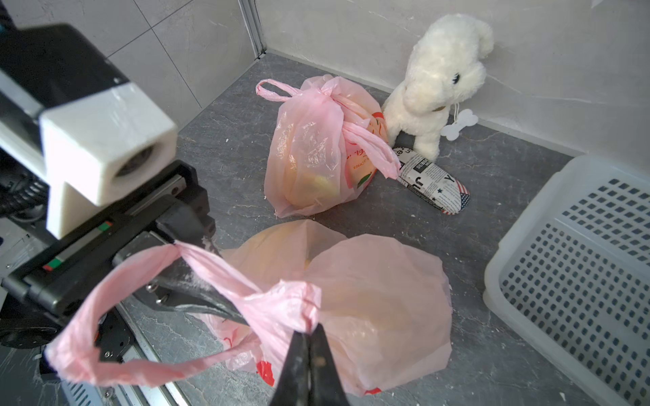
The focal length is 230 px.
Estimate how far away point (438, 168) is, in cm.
42.0
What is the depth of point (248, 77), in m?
0.69
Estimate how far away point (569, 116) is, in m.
0.42
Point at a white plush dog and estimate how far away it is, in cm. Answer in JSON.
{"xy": [439, 80], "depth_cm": 31.3}
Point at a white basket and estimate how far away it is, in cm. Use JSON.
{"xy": [580, 263], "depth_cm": 34.5}
